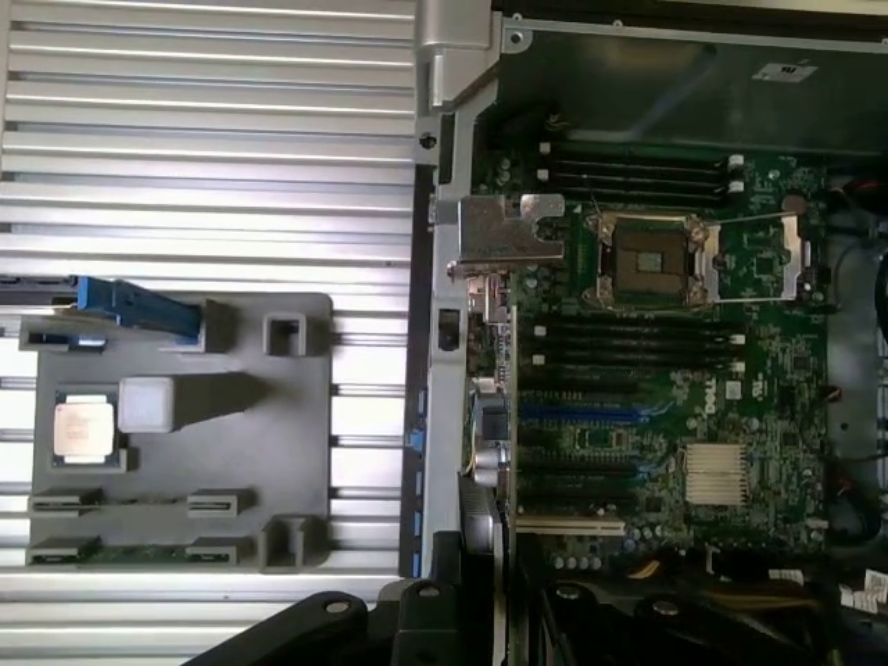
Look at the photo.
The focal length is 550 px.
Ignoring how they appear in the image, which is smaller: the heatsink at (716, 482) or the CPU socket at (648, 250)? the heatsink
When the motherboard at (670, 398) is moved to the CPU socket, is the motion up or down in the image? up
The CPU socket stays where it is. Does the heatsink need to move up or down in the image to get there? up
